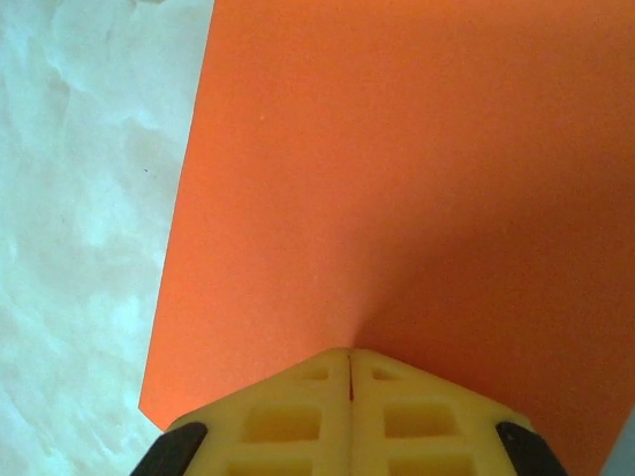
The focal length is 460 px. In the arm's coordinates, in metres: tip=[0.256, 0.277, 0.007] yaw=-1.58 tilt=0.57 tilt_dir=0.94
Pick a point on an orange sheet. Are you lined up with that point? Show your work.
Orange sheet: pixel (451, 167)
Spot straight below the gripper: (350, 375)
Error right in the image ≈ 0.021 m
Error up in the image ≈ 0.043 m
Image right, in the arm's axes = (cos(yaw), sin(yaw)) = (cos(-1.58), sin(-1.58)) = (-0.009, -1.000)
Image up, in the arm's axes = (-sin(yaw), cos(yaw)) = (1.000, -0.009)
Move = error right × image right + error up × image up = 0.021 × (-0.009, -1.000) + 0.043 × (1.000, -0.009) = (0.043, -0.021) m
Target = tip + move = (0.256, 0.277) + (0.043, -0.021) = (0.299, 0.256) m
Distance to move = √(0.043² + (-0.021)²) = 0.048 m
Lined up (within 0.02 m)? 0.048 ≥ 0.02, so no
